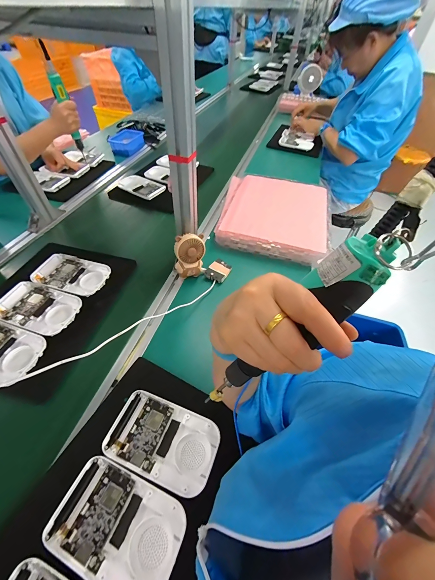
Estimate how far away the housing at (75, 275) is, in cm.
56.3
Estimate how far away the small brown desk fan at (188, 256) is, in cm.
56.3
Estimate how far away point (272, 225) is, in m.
0.701
